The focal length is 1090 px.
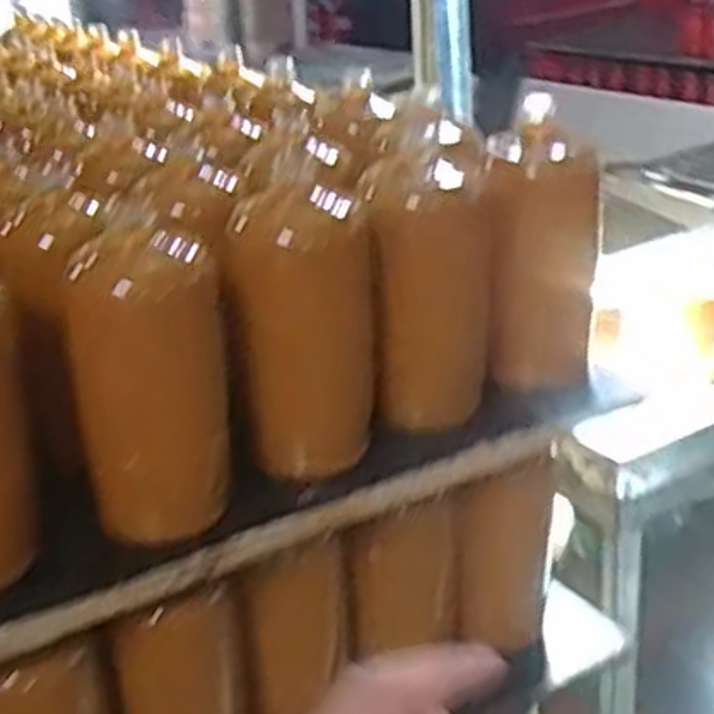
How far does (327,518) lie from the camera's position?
647 millimetres

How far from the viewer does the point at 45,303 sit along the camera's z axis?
1.847ft

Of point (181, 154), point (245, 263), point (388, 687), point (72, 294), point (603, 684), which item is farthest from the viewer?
point (603, 684)

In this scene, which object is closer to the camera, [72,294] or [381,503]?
[72,294]

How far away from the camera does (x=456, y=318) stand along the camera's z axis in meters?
0.698

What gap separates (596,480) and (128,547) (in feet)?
3.308

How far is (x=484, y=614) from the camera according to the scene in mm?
794

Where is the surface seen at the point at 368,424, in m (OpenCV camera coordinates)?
(0.006, 0.042, 0.687)

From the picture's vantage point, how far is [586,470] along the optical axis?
1503 millimetres

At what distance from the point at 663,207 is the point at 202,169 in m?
2.085

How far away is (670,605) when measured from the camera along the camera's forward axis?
246.0 centimetres

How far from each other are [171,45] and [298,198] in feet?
1.730

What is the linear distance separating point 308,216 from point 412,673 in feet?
0.947

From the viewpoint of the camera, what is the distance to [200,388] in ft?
1.916

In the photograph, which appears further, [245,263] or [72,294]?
[245,263]

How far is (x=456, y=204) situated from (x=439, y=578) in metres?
0.264

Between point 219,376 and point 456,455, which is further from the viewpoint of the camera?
point 456,455

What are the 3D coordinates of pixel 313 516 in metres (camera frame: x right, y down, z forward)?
(-0.026, 0.093, 0.640)

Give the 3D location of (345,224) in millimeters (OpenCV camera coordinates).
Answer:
(-7, -77, 632)

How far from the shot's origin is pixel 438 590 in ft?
2.531

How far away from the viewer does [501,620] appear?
801 millimetres

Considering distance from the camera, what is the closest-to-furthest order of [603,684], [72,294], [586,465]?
[72,294], [586,465], [603,684]

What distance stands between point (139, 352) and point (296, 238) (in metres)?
0.118
